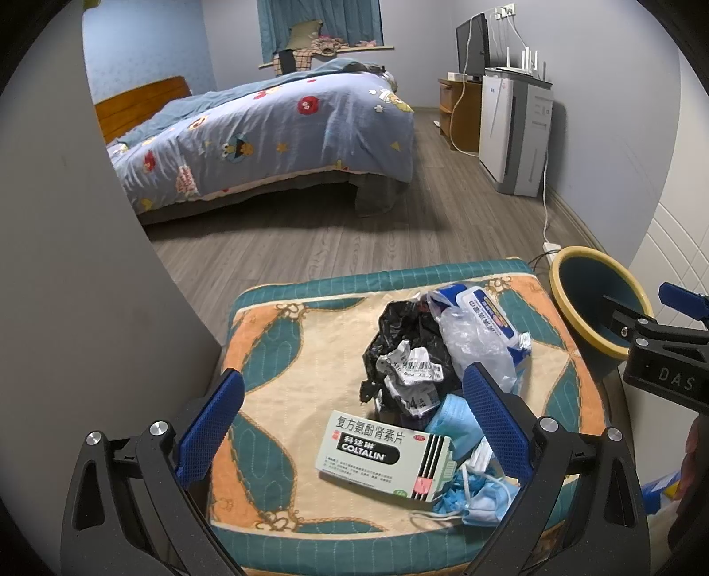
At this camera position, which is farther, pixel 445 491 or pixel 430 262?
pixel 430 262

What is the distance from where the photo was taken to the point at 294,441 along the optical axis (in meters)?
0.280

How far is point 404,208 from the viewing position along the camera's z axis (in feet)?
3.474

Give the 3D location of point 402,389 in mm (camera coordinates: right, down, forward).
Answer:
(48, 99, 263)

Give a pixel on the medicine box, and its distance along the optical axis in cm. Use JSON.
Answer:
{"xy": [383, 461], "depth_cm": 23.0}

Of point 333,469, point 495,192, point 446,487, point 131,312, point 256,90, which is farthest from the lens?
point 495,192

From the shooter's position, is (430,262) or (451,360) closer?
(451,360)

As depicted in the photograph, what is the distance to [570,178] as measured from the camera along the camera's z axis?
2.747ft

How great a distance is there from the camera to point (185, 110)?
126.6cm

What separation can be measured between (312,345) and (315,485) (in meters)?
0.192

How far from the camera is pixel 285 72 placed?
2.384 metres

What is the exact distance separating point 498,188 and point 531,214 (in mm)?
226

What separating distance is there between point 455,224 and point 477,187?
1.360 feet

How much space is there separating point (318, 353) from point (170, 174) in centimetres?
117.0

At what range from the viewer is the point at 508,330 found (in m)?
0.314

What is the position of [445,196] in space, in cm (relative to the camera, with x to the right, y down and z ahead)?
(40.5, -43.0, 112.0)

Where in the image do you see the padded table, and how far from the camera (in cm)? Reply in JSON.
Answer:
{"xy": [283, 354], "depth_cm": 36.8}

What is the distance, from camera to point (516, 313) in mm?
360

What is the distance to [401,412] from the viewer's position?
0.261 meters
